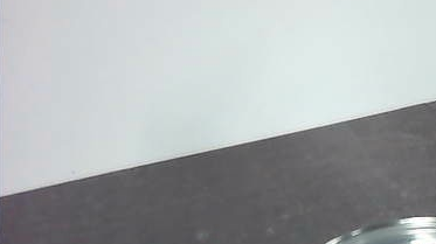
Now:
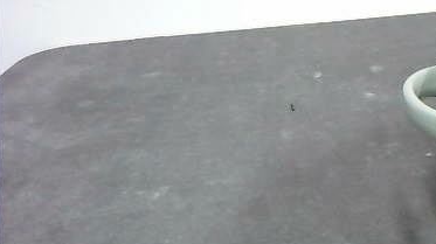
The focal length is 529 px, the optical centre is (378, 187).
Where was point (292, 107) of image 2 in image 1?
out of view
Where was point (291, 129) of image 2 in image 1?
out of view
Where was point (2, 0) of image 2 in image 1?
out of view
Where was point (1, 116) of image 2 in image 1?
out of view
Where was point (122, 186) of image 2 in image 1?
out of view
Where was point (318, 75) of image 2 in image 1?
out of view
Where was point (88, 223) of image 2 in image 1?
out of view
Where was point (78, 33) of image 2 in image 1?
out of view
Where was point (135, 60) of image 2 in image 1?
out of view
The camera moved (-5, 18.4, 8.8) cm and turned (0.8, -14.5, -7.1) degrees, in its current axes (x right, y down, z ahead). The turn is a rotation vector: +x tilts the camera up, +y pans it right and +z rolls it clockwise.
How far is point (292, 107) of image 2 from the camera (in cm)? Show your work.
Same point in image 1: out of view, so can't triangulate
Estimated depth: about 50.8 cm
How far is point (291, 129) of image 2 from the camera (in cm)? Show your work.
Same point in image 1: out of view, so can't triangulate
Estimated depth: about 47.1 cm
